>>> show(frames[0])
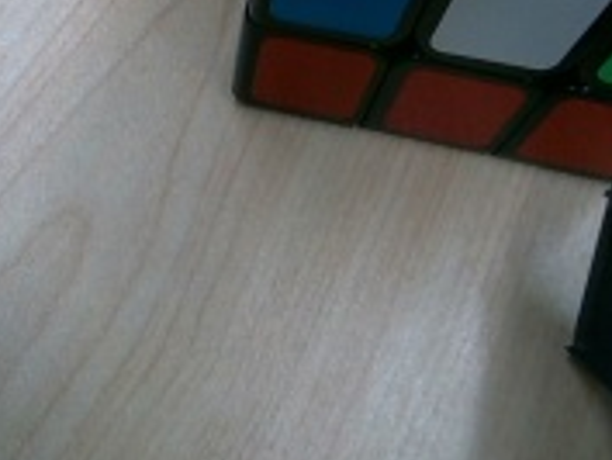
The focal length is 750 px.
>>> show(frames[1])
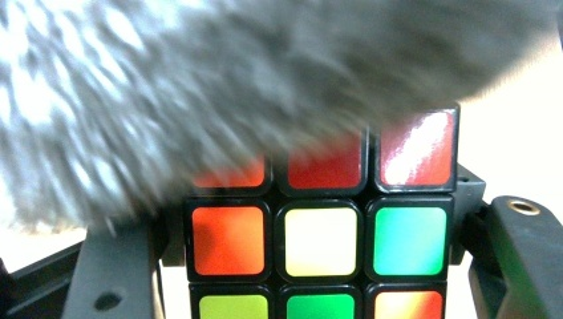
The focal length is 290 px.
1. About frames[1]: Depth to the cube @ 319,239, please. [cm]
The cube @ 319,239 sits about 7.0 cm away.
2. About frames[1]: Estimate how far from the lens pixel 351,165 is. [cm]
It's roughly 6.8 cm from the lens.
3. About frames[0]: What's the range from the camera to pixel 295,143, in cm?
The camera is 10.9 cm from pixel 295,143.
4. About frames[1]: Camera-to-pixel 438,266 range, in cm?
Approximately 7.1 cm.
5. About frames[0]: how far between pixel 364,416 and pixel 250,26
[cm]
Just about 4.9 cm.
